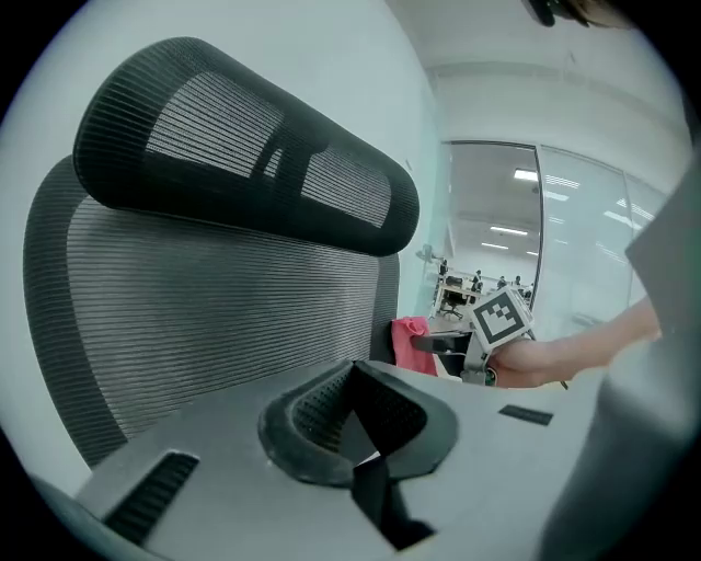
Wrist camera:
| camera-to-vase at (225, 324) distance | not in frame |
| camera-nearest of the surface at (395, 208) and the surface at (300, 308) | the surface at (300, 308) |
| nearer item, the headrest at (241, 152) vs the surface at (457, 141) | the headrest at (241, 152) |
